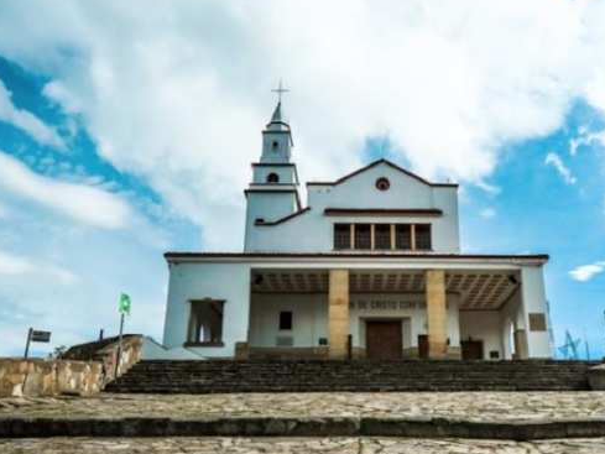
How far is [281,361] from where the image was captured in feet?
54.4

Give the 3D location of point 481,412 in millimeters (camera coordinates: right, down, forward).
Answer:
(2089, 2165, 6348)

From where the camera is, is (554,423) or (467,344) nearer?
(554,423)

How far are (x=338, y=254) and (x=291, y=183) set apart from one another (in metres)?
12.4

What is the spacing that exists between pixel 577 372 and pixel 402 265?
7222 millimetres

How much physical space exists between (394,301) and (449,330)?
273 centimetres

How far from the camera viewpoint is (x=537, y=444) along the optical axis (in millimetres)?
4317

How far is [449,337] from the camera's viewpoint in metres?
23.4

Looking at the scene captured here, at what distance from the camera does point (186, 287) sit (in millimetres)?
20951

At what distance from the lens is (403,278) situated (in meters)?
22.8

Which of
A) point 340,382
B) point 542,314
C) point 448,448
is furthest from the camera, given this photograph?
point 542,314

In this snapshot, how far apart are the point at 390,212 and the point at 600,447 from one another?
69.2ft

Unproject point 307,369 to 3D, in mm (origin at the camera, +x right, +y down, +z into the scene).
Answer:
(161, 4029, 15837)

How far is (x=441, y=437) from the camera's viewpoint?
4.82 metres

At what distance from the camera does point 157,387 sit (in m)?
13.6

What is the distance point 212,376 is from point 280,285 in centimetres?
942

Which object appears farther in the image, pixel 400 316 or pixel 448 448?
pixel 400 316

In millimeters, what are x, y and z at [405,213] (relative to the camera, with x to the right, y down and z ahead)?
(4653, -597, 24937)

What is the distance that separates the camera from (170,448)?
4.52 meters

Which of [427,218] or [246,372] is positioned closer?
[246,372]

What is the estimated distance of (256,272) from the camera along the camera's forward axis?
2200 centimetres

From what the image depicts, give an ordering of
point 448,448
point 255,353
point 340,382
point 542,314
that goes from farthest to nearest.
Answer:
point 255,353 → point 542,314 → point 340,382 → point 448,448

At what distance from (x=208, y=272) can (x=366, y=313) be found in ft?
24.5
